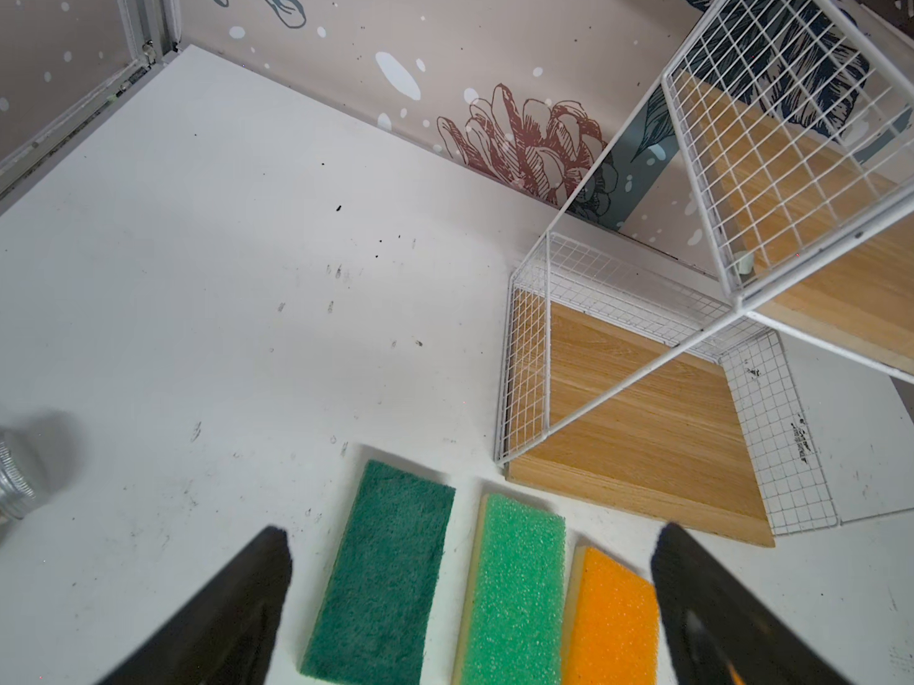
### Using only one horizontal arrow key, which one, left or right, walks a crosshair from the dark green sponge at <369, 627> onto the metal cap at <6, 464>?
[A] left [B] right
[A] left

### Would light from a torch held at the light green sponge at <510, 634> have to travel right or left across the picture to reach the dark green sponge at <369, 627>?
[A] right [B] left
[B] left

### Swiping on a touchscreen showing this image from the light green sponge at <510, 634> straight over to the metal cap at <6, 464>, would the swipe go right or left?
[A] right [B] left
[B] left

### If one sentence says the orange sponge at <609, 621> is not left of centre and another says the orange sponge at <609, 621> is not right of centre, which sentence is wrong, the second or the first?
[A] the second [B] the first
[A] the second

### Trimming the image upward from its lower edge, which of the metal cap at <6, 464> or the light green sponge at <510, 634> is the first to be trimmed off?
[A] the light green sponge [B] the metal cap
[A] the light green sponge

